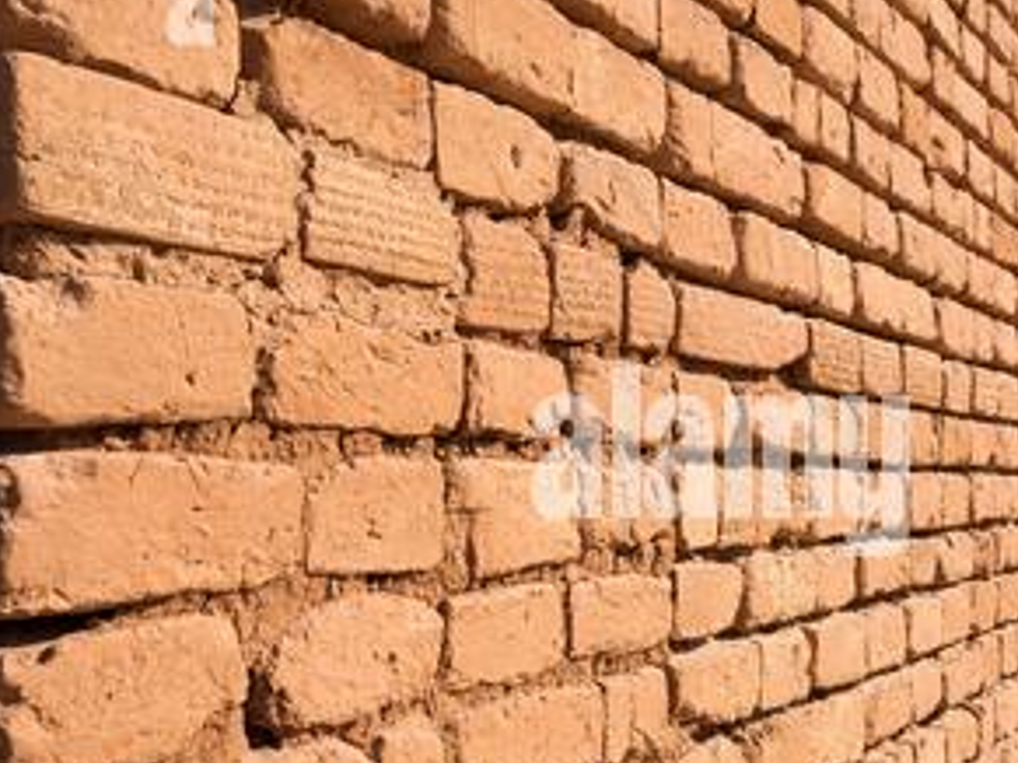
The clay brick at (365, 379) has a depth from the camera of 1.7 m.
